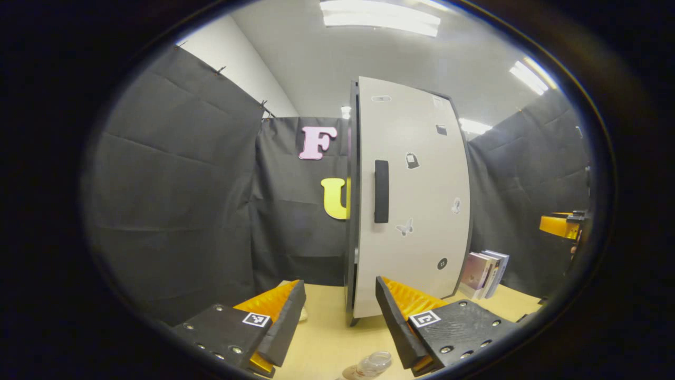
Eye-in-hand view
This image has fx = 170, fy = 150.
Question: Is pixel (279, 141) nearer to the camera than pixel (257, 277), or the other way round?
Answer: Pixel (257, 277).

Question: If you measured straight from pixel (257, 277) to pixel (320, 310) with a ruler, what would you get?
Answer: About 69.1 centimeters.

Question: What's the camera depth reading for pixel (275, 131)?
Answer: About 126.6 centimeters.

